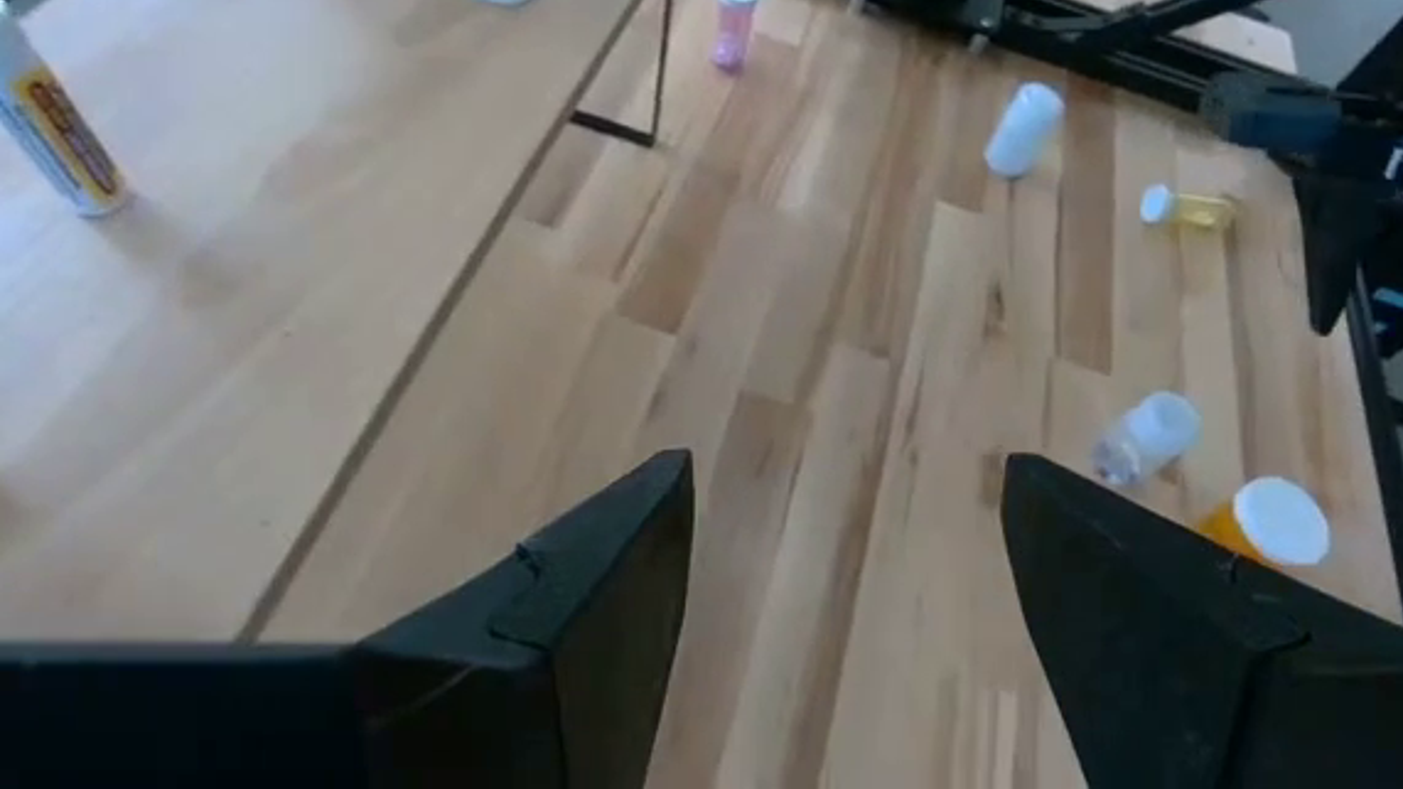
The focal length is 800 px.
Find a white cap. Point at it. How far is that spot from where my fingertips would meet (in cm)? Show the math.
Where the fingertips would meet: pixel (865, 492), depth ≈ 11.0 cm
White cap: pixel (1281, 517), depth ≈ 39.2 cm
Ahead = object depth − fingertip depth = 39.2 − 11.0 = 28.2 cm
Right of the fingertips ≈ 23.3 cm
Down from the fingertips ≈ 6.3 cm
Total distance = √(ahead² + right² + down²) = √(28.2² + 23.3² + 6.3²) = 37.1 cm
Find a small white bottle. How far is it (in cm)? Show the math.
Location: (1156, 433)
Opposite edges: (1126, 413), (1163, 465)
Size in the image = √((1163 − 1126)² + (465 − 413)²) = 64 px
Actual size ≈ 3.4 cm
Depth = focal length × actual size / size in the image = 800 × 3.4 / 64 = 42.5 cm
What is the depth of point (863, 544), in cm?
41.5
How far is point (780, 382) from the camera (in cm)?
45.6
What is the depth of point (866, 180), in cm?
55.6
